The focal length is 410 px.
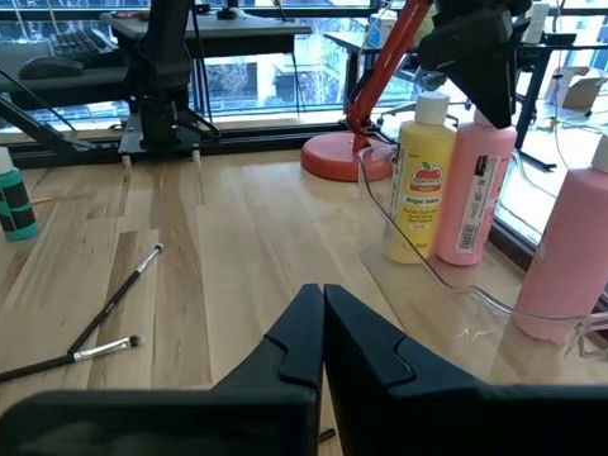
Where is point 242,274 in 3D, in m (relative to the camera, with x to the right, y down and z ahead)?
(-0.061, 0.046, 0.404)

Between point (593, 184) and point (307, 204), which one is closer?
point (593, 184)

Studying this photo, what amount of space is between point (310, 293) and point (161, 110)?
605mm

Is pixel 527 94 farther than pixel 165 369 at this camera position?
Yes

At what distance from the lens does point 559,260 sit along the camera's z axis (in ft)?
0.981

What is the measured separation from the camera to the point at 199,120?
2.304ft

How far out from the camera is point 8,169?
408 mm

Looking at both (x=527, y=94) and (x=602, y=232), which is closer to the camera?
(x=602, y=232)

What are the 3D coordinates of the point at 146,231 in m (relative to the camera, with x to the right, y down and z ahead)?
(-0.182, 0.004, 0.466)

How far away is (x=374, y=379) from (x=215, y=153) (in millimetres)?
652

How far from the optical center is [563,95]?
3578 millimetres

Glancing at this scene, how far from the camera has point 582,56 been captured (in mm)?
3586

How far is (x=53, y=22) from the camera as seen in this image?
283.5 cm

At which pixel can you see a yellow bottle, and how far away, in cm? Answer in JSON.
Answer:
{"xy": [421, 177], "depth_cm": 37.5}

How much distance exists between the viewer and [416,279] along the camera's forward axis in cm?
40.5

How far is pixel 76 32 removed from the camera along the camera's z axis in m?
1.155

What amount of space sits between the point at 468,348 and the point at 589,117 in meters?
4.237

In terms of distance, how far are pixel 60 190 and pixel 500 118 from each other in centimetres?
54.0
